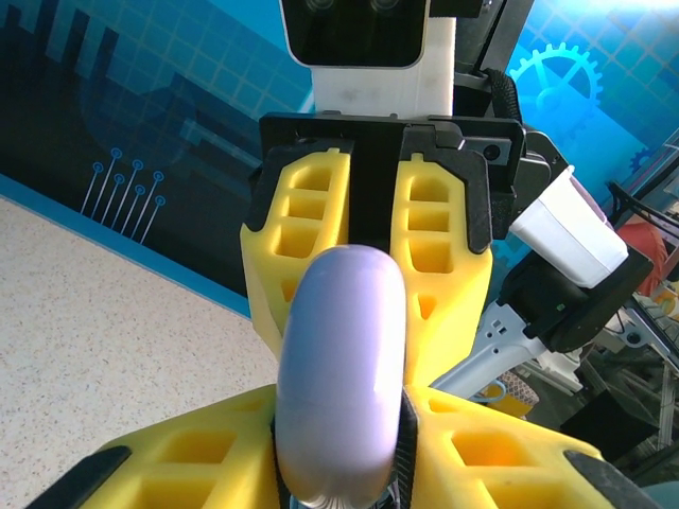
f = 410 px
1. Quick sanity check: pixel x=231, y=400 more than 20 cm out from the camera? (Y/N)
N
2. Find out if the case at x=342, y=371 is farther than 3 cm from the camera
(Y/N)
Y
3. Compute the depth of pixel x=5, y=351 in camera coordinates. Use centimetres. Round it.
46 cm
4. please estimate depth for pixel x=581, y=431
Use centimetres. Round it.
285 cm
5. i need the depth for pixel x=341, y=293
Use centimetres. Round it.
7 cm
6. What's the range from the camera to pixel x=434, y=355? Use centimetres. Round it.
9 cm
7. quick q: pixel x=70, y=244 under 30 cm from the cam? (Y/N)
N
